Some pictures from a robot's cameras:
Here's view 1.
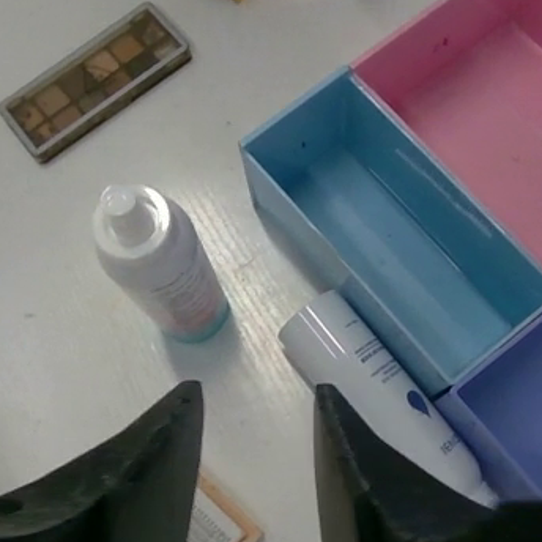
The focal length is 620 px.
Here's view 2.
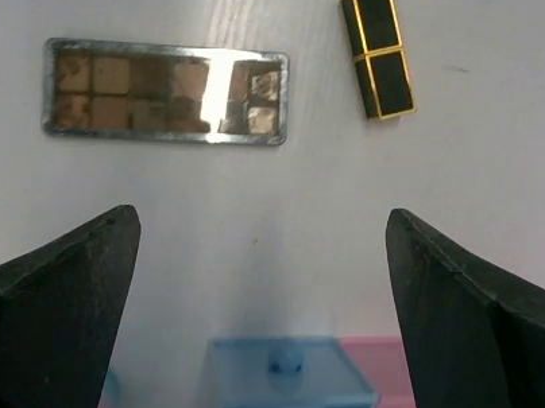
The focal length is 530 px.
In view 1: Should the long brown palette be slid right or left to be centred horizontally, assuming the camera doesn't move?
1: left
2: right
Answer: 2
